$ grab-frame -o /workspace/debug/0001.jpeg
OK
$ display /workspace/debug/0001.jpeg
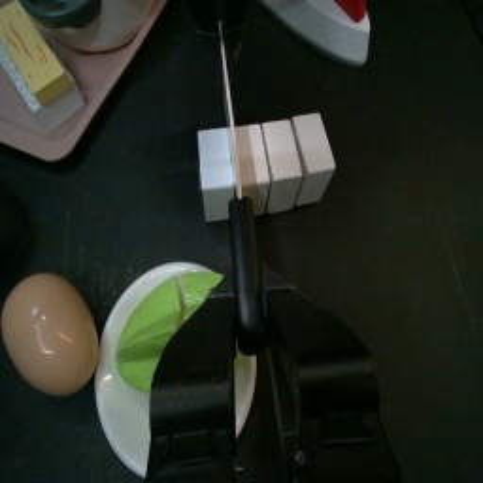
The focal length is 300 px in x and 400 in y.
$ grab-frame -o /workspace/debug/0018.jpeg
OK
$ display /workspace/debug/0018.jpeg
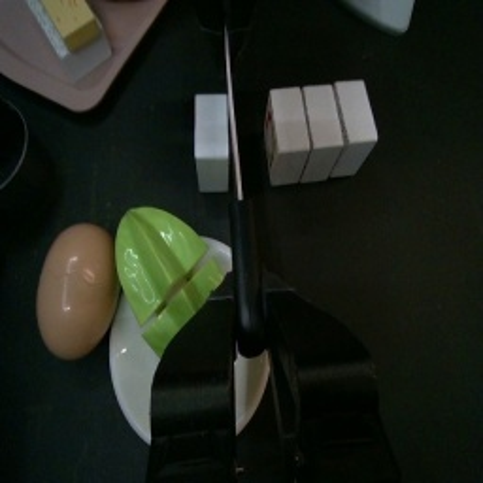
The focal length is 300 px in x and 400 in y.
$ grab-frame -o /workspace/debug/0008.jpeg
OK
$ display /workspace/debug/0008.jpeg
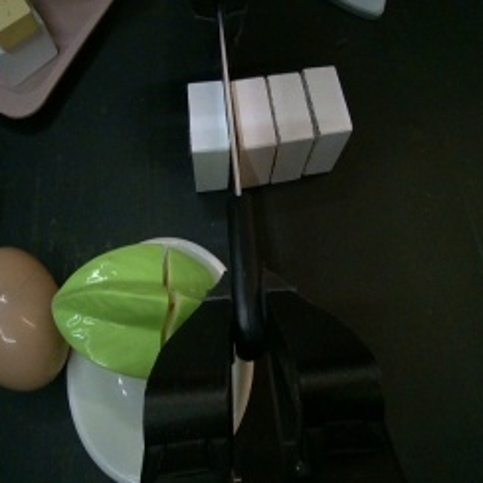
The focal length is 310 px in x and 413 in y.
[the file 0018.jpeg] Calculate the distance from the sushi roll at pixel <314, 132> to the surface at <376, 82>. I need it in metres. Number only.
0.111

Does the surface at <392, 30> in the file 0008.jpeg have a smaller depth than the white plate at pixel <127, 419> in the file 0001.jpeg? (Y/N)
N

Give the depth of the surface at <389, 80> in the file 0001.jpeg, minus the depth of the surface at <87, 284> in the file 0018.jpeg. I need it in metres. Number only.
0.116

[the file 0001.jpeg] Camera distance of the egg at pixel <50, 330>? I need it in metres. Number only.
0.159

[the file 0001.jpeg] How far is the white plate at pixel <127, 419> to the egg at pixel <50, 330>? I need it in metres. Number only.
0.058

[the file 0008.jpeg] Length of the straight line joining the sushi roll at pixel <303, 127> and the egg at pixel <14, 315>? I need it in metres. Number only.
0.156

